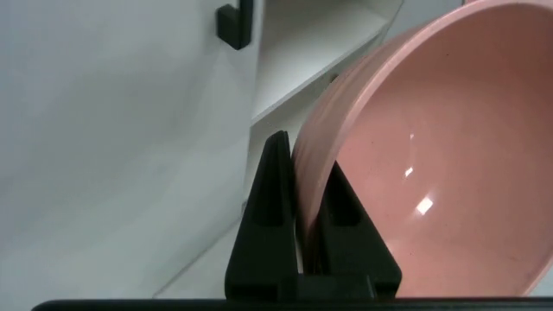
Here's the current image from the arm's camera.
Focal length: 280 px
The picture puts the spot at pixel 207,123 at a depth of 0.25 m.
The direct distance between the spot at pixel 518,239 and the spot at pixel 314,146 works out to 0.14 m.
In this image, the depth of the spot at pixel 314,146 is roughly 0.09 m.
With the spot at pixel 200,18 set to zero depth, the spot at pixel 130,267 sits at 0.16 m.
